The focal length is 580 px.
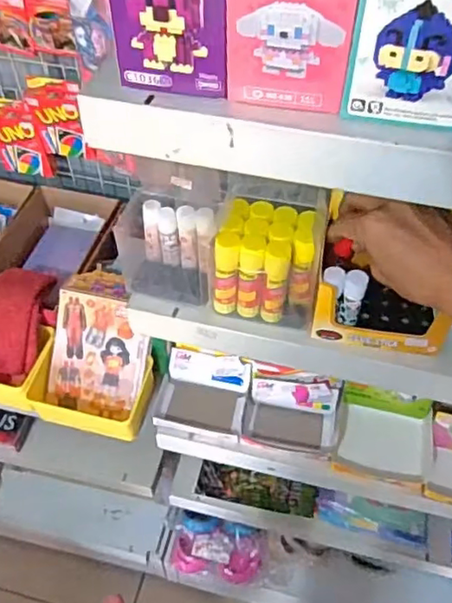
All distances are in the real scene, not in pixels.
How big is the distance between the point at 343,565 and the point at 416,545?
22.7 centimetres

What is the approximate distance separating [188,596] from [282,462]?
717 millimetres

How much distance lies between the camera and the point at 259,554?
1.160 meters

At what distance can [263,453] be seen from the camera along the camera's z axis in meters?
0.823

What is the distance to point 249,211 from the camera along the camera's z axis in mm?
557

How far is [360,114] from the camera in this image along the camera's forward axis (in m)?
0.385

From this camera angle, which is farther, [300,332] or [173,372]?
[173,372]

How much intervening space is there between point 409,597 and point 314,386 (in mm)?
630

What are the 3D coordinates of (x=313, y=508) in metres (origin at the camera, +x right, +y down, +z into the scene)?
(0.150, 0.355, 1.003)

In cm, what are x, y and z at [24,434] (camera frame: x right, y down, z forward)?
(-37.3, 24.6, 108.7)

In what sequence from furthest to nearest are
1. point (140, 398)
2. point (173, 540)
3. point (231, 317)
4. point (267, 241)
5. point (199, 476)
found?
point (173, 540)
point (199, 476)
point (140, 398)
point (231, 317)
point (267, 241)

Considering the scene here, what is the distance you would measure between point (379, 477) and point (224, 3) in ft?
2.056

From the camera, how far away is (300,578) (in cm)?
118.2

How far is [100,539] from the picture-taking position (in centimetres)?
129.7

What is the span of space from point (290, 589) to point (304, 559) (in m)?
0.100

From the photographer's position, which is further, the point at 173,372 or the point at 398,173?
the point at 173,372

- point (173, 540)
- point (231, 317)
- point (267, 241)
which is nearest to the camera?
point (267, 241)

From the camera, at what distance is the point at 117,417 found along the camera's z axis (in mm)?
834

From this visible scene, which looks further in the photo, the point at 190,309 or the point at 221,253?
the point at 190,309

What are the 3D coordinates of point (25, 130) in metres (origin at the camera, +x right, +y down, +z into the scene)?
(-0.323, -0.277, 0.932)

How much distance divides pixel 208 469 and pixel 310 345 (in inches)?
21.53

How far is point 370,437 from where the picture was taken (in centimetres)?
84.5

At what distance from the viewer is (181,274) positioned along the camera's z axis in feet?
1.989
